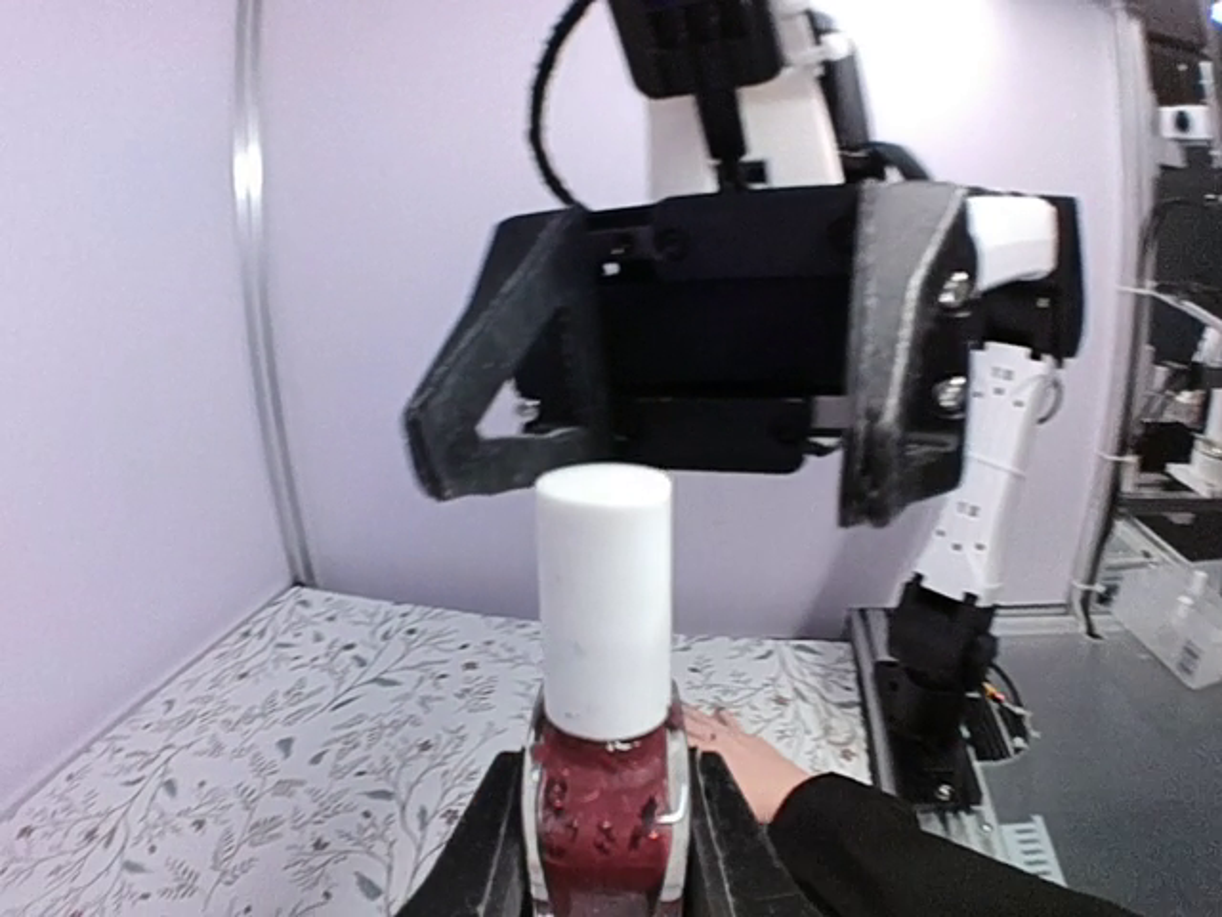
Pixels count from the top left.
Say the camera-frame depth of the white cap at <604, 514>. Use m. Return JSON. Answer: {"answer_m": 0.066}
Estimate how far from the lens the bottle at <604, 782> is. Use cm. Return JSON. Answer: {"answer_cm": 7.0}
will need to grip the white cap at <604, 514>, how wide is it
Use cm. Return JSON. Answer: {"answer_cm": 1.4}
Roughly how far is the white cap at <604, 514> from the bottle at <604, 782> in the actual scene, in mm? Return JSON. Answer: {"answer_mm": 33}
